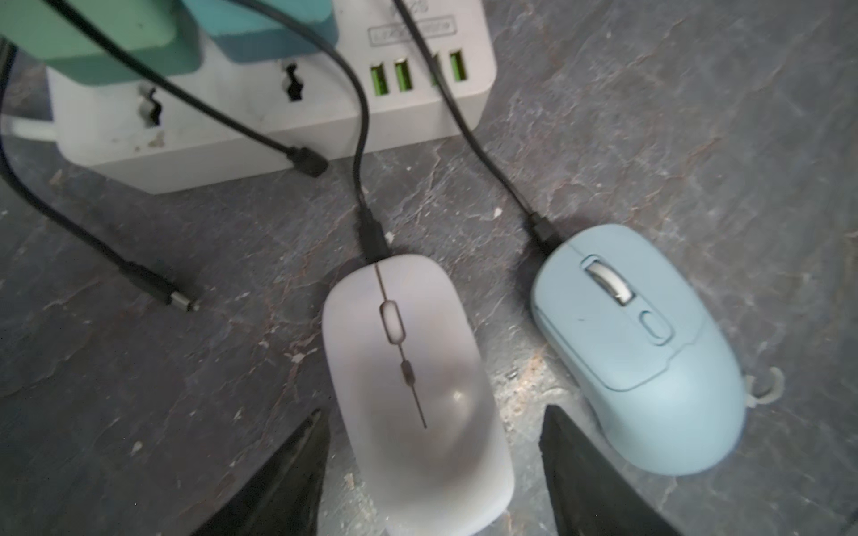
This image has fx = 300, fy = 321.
Question: If a card slides sideways across the lens and the light blue mouse at <636, 347> is still visible after the white power strip at <278, 106> is hidden, which side did the card come from, left or right?
Answer: left

Question: Would an arrow drawn from the gripper pointing toward the white power strip at <278, 106> aim to the right or left?
Answer: left

Question: Which sideways nudge to the white wireless mouse at <408, 371> is the risky one with the light blue mouse at <636, 347> nearby, left or right from the camera's view?
Answer: right

Question: If pixel rows were numbered from the bottom of the photo upward, which of the light blue mouse at <636, 347> or the white power strip at <278, 106> would sit on a lower-numbered row?
Answer: the light blue mouse

